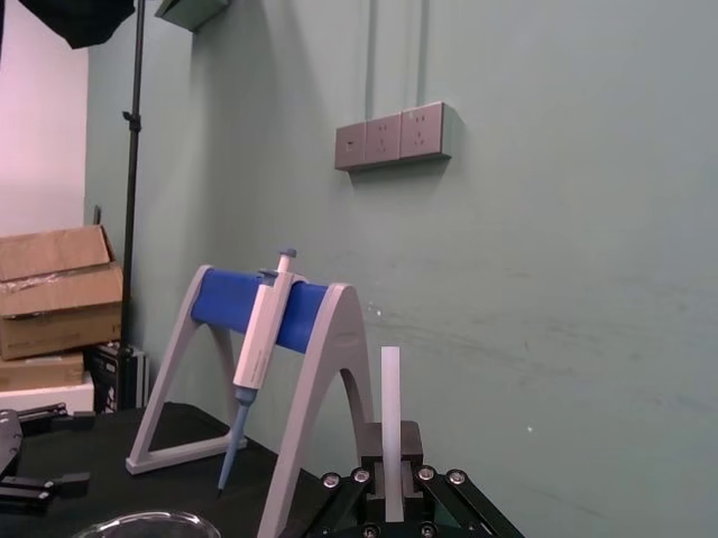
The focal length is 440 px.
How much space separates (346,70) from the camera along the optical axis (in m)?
0.958

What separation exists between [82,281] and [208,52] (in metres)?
0.963

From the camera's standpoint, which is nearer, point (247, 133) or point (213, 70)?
point (247, 133)

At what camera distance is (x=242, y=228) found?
4.087ft

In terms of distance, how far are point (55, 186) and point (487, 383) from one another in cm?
252.3

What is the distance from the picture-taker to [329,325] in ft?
1.328

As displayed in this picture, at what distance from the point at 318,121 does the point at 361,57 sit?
173mm

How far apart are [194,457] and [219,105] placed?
1.086 meters

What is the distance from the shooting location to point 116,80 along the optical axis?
2045 millimetres

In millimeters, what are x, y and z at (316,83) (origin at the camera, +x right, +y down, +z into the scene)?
(-108, -449, 1025)

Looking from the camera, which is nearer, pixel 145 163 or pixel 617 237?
pixel 617 237

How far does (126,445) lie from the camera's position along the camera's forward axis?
2.117 ft

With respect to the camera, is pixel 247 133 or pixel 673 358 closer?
pixel 673 358

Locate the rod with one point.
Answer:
[390,405]

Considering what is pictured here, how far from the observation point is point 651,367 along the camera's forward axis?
56.0 cm

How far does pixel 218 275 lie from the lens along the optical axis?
587 mm

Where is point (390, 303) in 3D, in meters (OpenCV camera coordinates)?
(0.054, 0.053, 0.863)

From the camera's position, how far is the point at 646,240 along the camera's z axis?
22.29 inches
